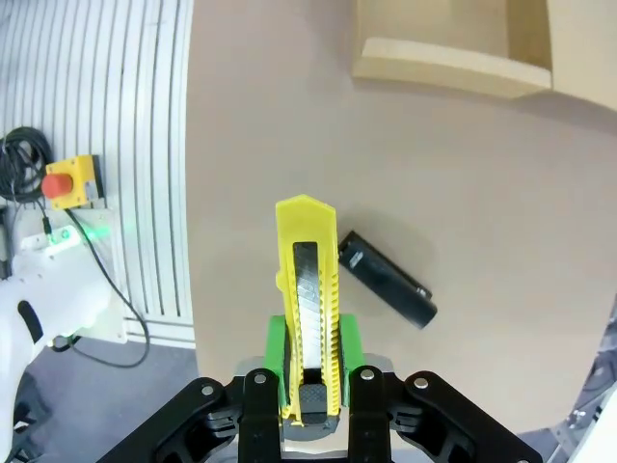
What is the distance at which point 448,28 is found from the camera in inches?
12.10

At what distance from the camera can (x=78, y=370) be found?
1393 millimetres

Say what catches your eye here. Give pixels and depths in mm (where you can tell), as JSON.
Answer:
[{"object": "knife", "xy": [307, 288], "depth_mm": 127}, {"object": "red emergency button", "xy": [60, 183], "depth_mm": 405}, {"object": "box", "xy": [453, 48]}, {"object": "stapler", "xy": [386, 281], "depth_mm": 333}]

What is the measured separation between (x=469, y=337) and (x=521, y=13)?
1.261 ft

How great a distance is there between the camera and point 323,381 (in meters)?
0.134

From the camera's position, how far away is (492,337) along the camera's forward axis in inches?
15.38

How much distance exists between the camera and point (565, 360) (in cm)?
39.8

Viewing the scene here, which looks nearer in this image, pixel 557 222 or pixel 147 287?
pixel 557 222

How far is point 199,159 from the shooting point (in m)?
0.352

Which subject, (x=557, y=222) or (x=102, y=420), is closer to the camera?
(x=557, y=222)

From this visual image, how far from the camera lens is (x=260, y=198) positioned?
360mm

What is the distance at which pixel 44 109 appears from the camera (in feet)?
1.530

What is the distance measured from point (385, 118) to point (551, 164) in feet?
0.692

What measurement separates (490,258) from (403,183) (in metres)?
0.138

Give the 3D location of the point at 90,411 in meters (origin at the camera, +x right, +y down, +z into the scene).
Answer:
(-1.171, 0.923, 1.455)

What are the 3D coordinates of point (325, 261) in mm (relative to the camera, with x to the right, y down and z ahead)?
(6, 8, 126)

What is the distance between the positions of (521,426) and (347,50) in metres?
0.591

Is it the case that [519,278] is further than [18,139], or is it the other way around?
[18,139]
